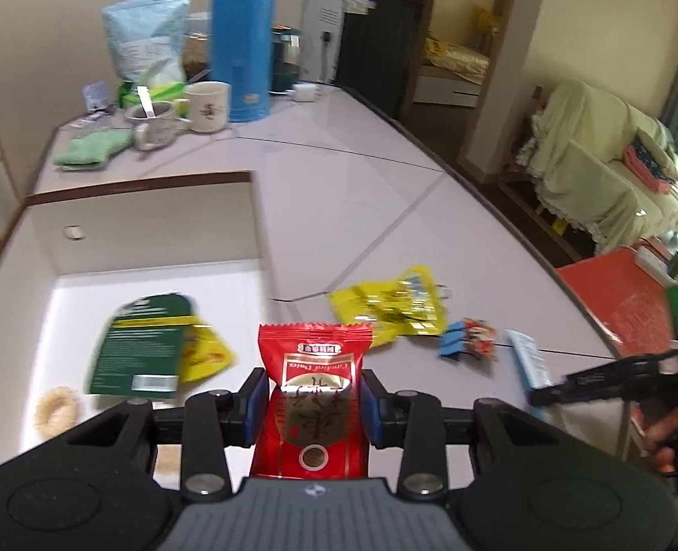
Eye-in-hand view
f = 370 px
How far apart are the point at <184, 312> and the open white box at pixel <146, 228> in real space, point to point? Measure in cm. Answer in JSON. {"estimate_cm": 10.9}
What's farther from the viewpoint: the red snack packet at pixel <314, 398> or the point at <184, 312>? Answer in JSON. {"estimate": "point at <184, 312>"}
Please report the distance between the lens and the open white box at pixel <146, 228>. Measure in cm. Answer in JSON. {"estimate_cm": 34.3}
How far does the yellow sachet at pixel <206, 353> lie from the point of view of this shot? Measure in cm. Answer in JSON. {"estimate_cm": 31.6}
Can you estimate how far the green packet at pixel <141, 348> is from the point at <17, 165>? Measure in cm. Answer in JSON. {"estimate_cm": 133.4}
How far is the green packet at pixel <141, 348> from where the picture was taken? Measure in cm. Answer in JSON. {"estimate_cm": 27.5}
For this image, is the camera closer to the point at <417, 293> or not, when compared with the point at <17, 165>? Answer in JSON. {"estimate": true}
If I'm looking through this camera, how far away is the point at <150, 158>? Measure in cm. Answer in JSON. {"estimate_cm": 55.0}
